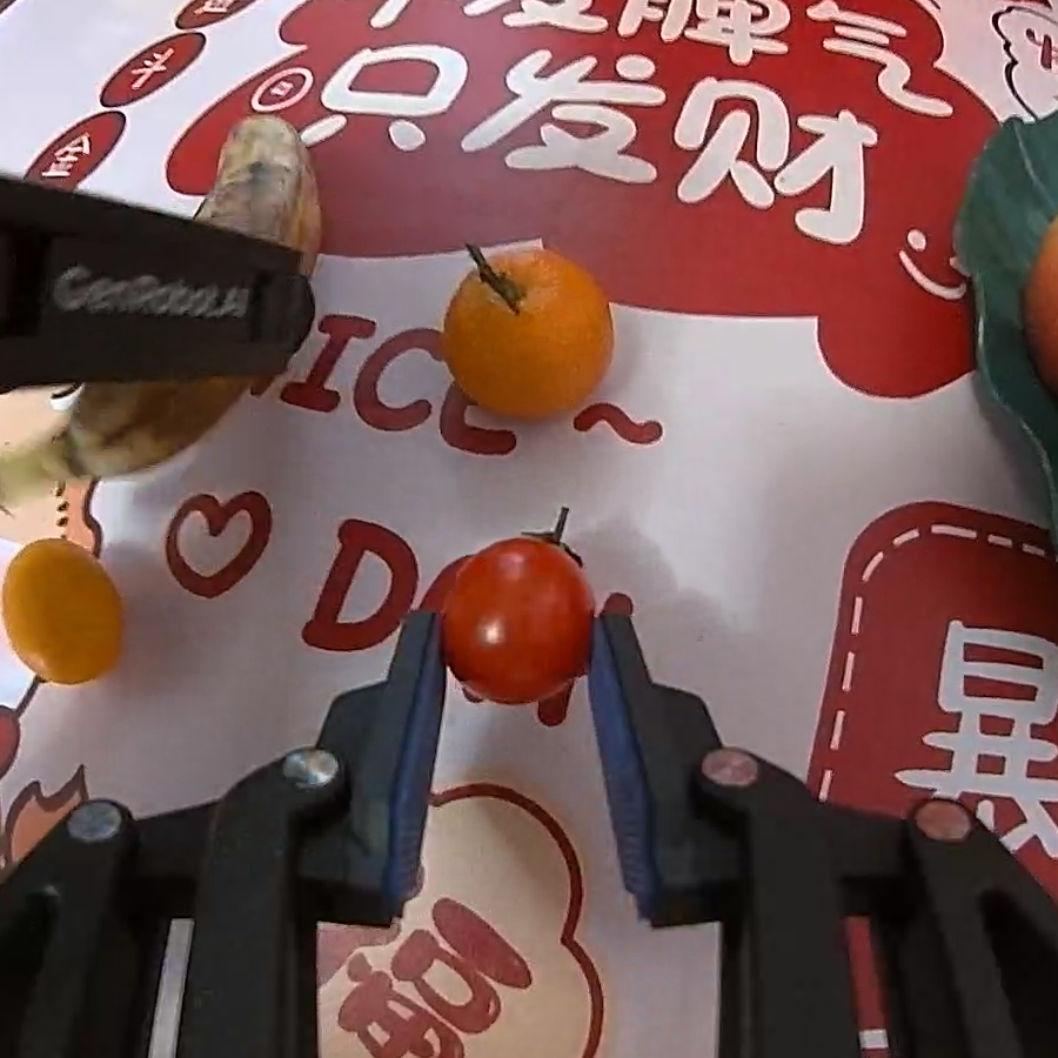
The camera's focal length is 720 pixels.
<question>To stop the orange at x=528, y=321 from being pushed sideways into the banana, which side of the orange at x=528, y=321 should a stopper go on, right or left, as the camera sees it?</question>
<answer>left</answer>
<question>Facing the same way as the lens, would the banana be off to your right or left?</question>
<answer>left</answer>
